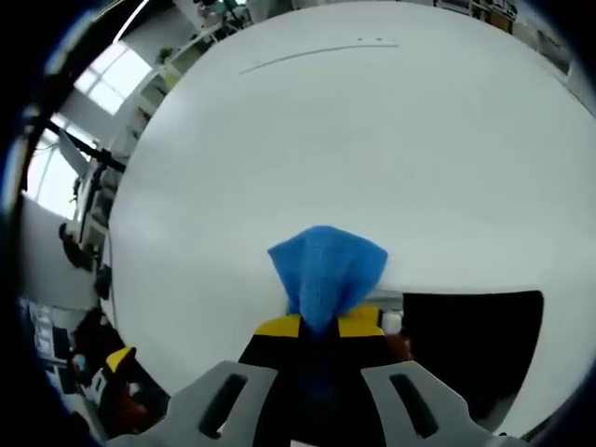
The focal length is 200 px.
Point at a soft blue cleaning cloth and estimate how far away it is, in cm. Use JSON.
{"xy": [328, 267], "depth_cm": 10.1}
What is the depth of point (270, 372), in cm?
5.4
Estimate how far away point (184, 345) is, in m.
0.164
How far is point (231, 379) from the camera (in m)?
0.049
